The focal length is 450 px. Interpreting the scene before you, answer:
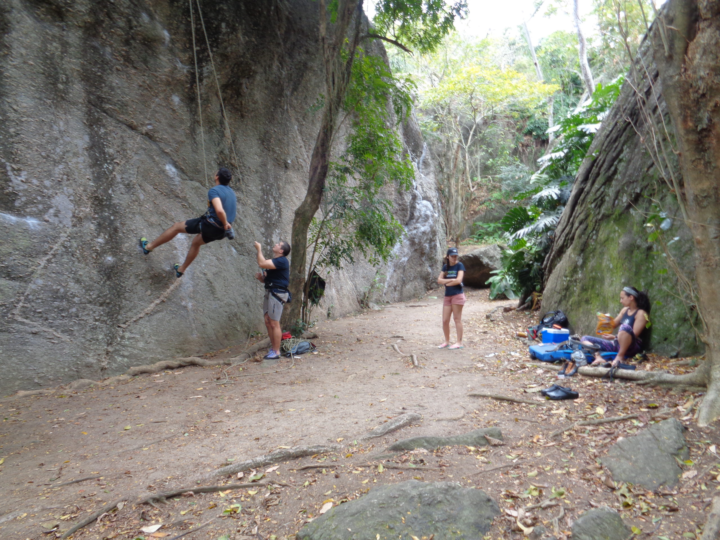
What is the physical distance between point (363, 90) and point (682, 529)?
742cm

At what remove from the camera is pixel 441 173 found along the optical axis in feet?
72.3

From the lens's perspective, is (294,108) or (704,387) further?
(294,108)

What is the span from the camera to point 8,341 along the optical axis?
5.17 metres

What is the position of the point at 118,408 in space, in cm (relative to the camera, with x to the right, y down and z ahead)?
(-263, 151, 493)

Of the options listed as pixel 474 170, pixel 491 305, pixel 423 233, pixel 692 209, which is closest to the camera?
pixel 692 209

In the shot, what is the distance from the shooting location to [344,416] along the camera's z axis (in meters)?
4.58

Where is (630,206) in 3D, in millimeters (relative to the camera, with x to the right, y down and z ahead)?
(3992, -936, 6688)

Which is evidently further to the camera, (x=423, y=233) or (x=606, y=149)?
(x=423, y=233)

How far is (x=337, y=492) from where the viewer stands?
3152mm

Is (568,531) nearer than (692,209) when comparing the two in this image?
Yes

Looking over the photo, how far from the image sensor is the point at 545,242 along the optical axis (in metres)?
10.1

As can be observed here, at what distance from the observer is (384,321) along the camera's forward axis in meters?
10.5

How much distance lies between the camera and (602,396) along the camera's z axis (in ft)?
15.1

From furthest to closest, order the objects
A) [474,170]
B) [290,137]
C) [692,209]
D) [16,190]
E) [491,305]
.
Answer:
[474,170], [491,305], [290,137], [16,190], [692,209]

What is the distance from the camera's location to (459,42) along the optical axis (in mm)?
20469

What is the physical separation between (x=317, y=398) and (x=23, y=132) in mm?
4814

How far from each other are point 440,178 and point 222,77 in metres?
15.7

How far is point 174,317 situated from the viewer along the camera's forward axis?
268 inches

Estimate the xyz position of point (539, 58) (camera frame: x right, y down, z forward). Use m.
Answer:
(10.11, -11.93, 25.55)

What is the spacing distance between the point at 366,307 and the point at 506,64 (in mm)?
19869

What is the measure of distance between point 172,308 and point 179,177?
2084 mm

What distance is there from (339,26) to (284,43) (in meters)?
2.17
